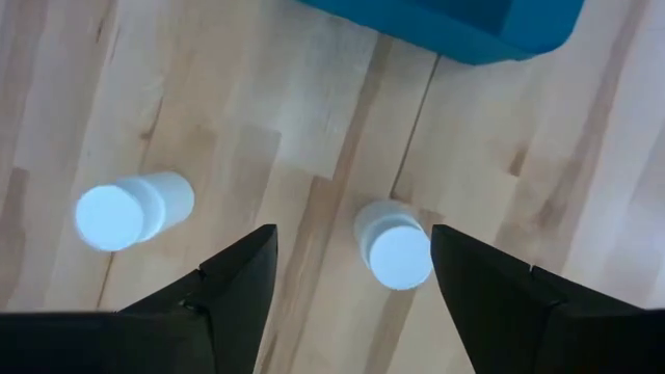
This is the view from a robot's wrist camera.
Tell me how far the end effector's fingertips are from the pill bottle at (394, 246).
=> 3.1 inches.
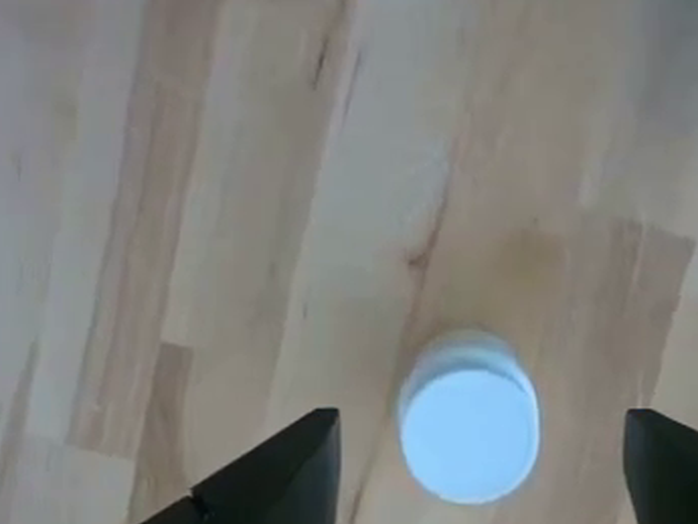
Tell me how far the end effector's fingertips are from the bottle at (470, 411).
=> 2.3 inches.
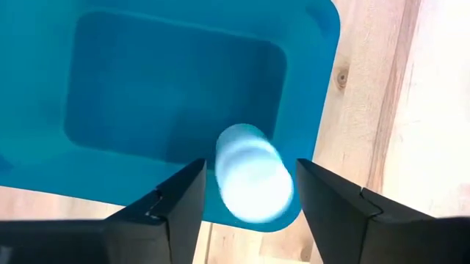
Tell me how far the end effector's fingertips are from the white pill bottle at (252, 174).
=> 0.4 inches.
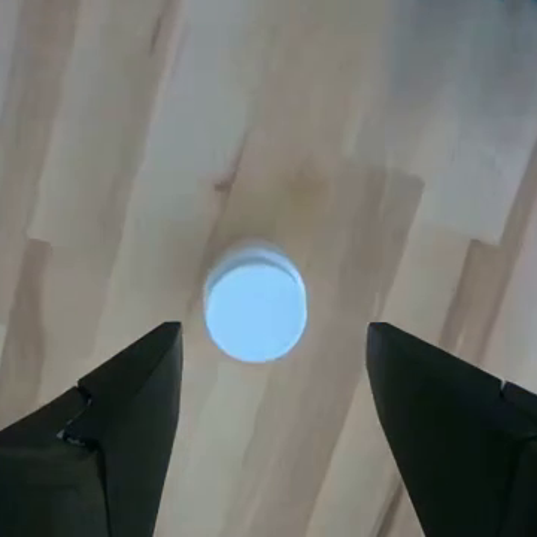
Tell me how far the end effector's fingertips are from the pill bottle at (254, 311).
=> 2.4 inches.
